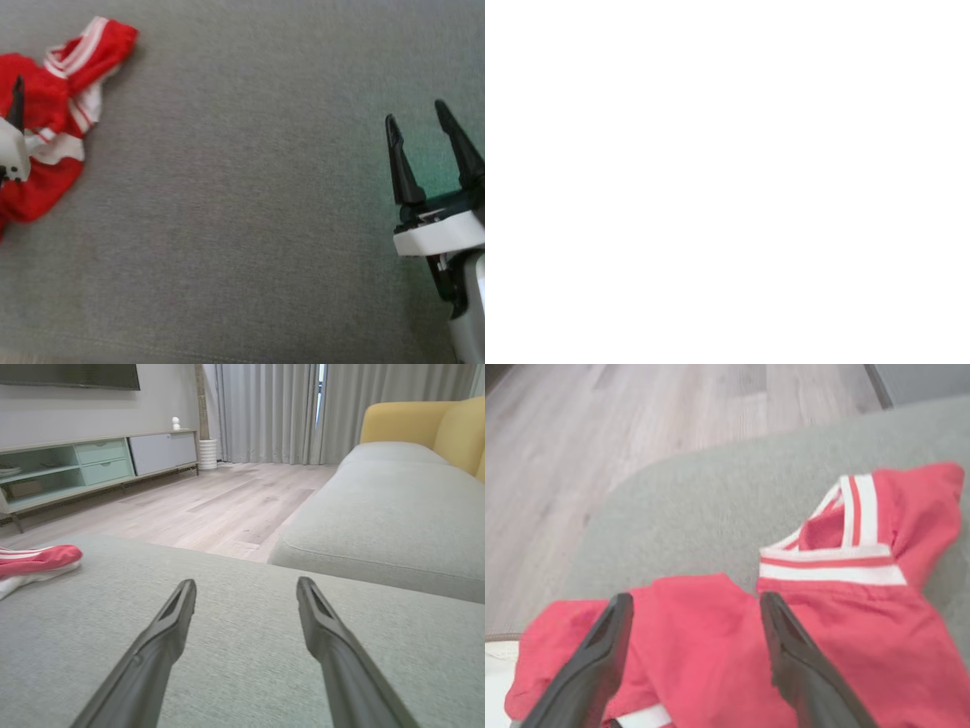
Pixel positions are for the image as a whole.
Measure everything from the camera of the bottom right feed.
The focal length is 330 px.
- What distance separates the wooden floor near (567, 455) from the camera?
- 41.7 inches
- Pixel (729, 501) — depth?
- 10.0 inches
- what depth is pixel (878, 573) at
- 5.8 inches
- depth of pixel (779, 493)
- 9.7 inches
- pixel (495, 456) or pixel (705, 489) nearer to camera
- Pixel (705, 489)
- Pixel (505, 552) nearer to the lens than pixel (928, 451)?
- No
